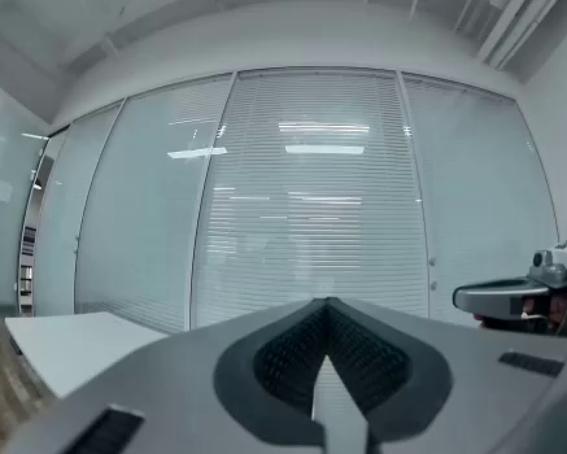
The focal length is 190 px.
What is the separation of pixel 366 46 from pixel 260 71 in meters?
0.738

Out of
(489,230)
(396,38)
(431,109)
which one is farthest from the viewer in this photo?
(396,38)

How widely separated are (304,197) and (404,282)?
55.2 centimetres

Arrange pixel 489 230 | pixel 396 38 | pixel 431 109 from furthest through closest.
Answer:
pixel 396 38 → pixel 431 109 → pixel 489 230

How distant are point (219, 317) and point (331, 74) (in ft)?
4.634

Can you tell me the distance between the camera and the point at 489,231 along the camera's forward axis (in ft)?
1.929

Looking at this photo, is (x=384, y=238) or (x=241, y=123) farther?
(x=241, y=123)

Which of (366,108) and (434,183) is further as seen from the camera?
(366,108)

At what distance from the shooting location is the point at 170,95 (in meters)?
1.152

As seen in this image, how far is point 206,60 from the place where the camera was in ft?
3.676

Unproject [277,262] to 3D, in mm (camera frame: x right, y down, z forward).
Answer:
(-29, 151, 826)

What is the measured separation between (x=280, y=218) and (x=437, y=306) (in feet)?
2.502

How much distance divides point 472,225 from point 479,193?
17.2cm

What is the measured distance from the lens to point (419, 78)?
78.4 centimetres

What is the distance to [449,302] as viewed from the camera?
0.600 meters

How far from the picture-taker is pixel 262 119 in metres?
0.953

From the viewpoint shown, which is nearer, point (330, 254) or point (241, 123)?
point (330, 254)

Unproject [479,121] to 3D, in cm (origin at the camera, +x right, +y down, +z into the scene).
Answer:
(110.4, -60.1, 66.7)

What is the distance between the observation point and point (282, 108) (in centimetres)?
94.1

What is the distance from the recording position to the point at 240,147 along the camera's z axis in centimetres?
95.0

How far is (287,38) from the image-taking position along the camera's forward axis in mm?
1020

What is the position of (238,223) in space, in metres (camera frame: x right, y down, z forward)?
(-0.206, -0.013, 0.889)

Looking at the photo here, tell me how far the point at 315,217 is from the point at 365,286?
0.349m
